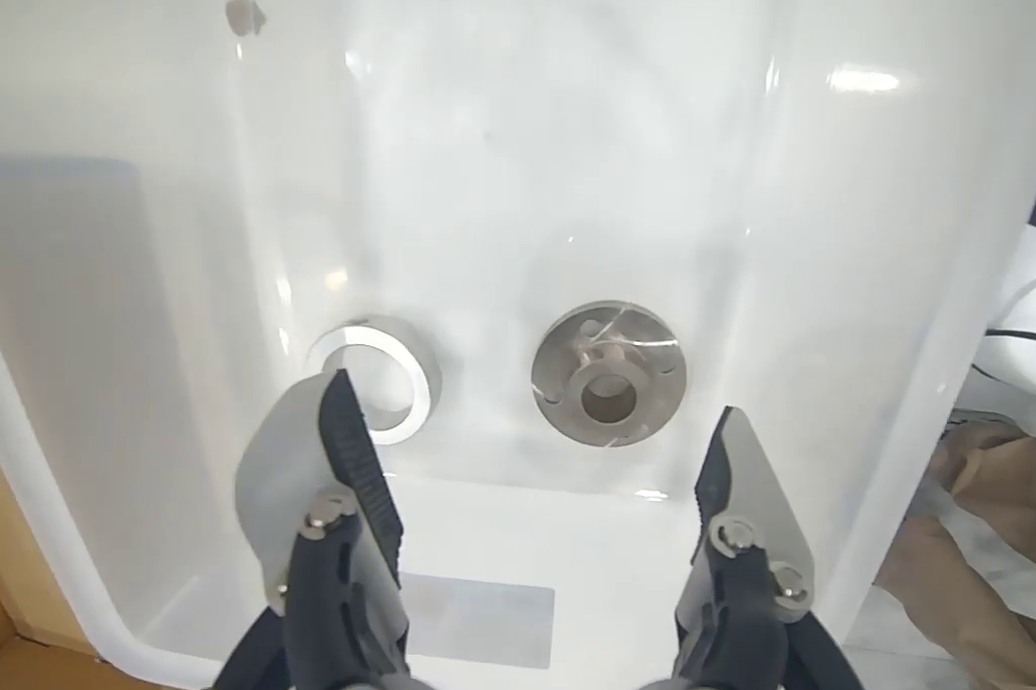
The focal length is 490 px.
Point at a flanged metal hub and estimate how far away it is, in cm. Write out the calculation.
Pixel: (606, 390)
Edge pixels: (555, 428), (661, 322)
Size in the image = sqrt((661 - 555)^2 + (428 - 322)^2) = 150 px
Actual size: about 5.5 cm
Depth = focal length * actual size / size in the image = 490 * 5.5 / 150 = 18.0 cm
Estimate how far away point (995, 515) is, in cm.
57.6
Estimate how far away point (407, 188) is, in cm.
16.4
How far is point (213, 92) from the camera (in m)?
0.152
